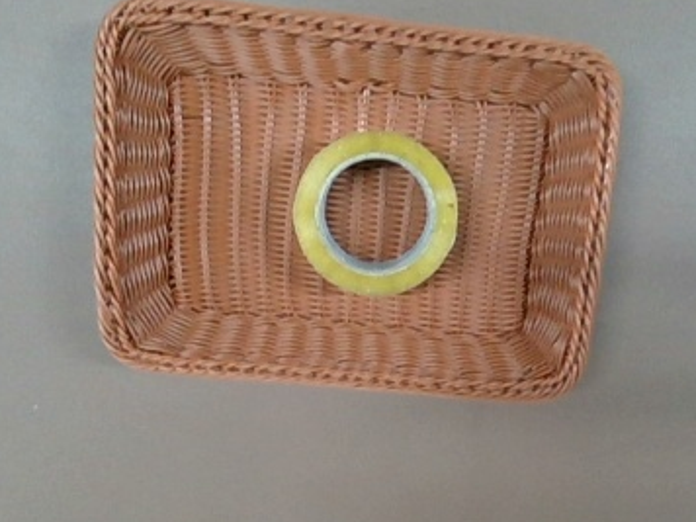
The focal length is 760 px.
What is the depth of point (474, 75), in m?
0.53
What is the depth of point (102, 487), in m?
0.61
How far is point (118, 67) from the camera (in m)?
0.49
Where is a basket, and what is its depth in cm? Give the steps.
Position in the image: (137, 182)
Opposite edges: (95, 177), (607, 224)
Size in pixels = sqrt((607 - 95)**2 + (224 - 177)**2) = 514 px
Real size ~ 34.8 cm
Depth = focal length * real size / size in pixels = 760 * 34.8 / 514 = 51.5 cm
